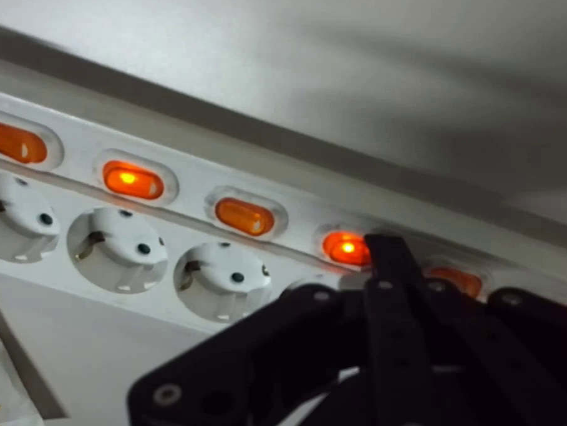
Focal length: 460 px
What's the depth to the surface at (474, 145) (millimeters)?
roughly 186 millimetres

What's the depth to the surface at (301, 273) (millimeters)?
roughly 180 millimetres

What's the depth to the surface at (390, 188) (millimeters)?
roughly 200 millimetres

